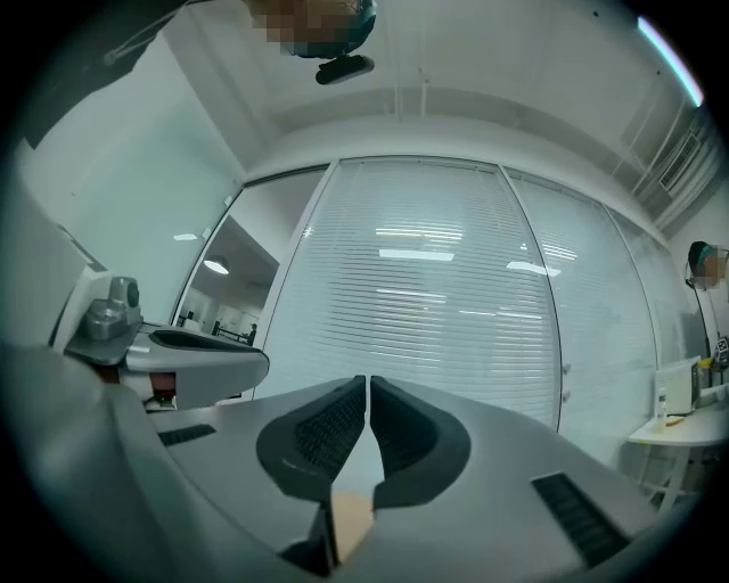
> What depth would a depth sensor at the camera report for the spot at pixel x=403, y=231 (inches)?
27.7
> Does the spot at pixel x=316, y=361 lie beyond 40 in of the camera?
No
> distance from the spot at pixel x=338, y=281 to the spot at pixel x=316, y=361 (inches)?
11.7
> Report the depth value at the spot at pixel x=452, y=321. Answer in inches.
20.7
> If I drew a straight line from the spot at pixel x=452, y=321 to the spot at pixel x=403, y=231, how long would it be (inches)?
16.3
